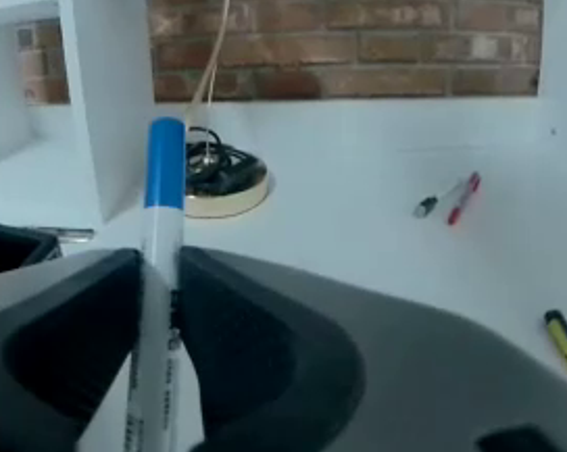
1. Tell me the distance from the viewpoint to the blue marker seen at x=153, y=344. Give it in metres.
I'd say 0.116m.
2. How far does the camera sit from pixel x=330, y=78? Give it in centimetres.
I'd estimate 53.2cm.
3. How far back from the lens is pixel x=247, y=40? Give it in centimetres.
Estimated at 47.7cm.
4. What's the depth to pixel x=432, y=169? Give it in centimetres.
It's roughly 47.4cm from the lens.
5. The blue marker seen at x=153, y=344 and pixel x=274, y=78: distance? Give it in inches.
About 19.9in, straight-line.
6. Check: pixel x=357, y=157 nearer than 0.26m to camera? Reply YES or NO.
NO.
